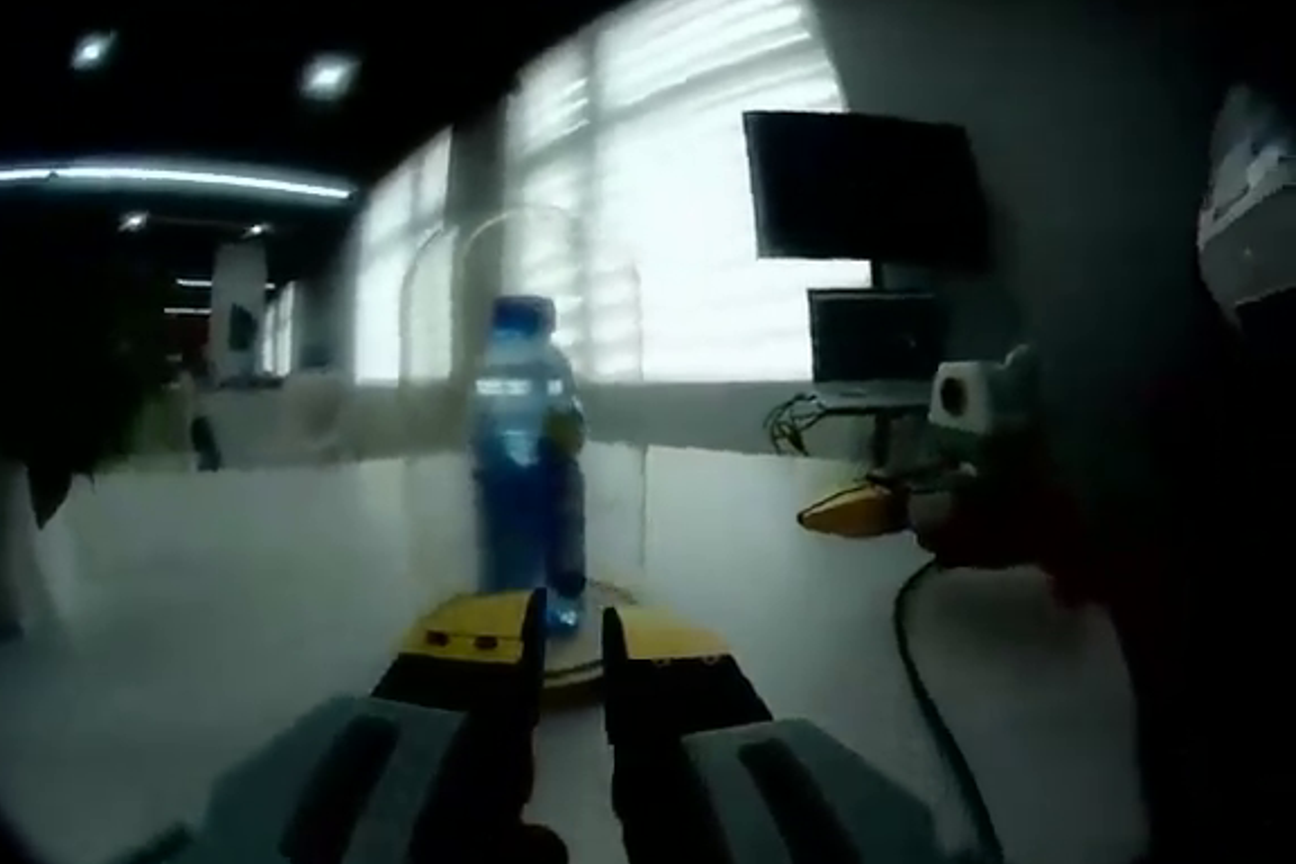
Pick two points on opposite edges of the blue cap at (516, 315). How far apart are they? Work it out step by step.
True span ≈ 3.6 cm
Endpoints: (493, 315), (554, 315)
Span in the image = 554 - 493 = 61 px
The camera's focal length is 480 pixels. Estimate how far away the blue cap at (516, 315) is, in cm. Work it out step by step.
Depth = focal length · true span / span in the image = 480 · 3.6 / 61 = 28.3 cm
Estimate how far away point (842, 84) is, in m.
1.193
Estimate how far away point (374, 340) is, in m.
3.637
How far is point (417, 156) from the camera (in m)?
3.248
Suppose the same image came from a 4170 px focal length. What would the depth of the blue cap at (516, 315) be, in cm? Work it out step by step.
Depth = focal length · true span / span in the image = 4170 · 3.6 / 61 = 246.1 cm
